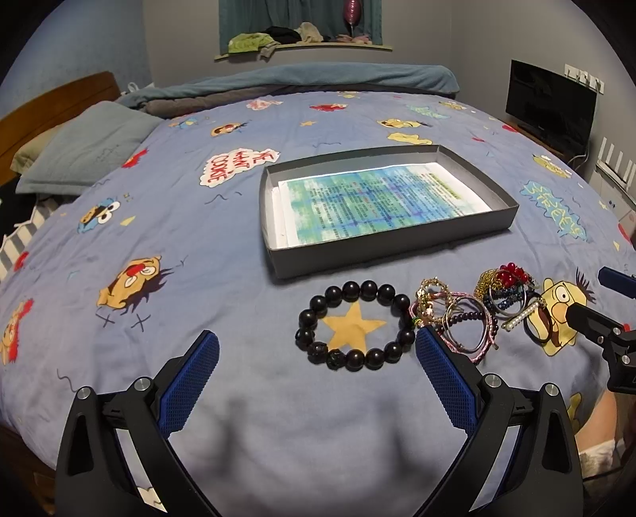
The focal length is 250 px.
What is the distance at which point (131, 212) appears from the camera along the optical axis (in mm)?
334

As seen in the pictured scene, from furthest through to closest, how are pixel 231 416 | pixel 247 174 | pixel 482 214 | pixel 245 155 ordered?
1. pixel 245 155
2. pixel 247 174
3. pixel 482 214
4. pixel 231 416

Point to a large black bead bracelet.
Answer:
(352, 325)

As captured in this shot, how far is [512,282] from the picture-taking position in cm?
18.6

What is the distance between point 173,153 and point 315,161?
434mm

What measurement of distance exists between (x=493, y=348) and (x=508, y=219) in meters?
0.163

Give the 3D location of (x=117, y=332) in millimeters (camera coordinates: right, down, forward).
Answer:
(-205, 70, 179)

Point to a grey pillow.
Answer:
(88, 147)

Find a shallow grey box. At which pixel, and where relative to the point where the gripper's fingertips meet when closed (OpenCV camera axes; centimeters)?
(398, 245), offset (7.4, -5.1, 8.7)

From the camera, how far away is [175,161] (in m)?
0.471

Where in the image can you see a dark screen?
(551,105)

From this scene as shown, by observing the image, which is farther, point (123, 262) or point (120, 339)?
point (123, 262)

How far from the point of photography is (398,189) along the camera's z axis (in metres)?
0.315

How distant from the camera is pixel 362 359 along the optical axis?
6.58 inches

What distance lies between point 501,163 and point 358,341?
1.630 feet

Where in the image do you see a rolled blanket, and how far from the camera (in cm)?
(318, 80), 94.1 cm

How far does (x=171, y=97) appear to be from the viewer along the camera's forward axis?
848mm

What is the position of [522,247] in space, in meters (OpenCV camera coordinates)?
(0.246, -0.018, 0.217)

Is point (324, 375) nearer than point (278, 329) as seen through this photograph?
Yes

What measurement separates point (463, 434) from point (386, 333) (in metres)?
0.106

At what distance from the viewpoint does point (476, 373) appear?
68 millimetres

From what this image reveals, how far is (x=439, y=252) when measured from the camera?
0.741 ft
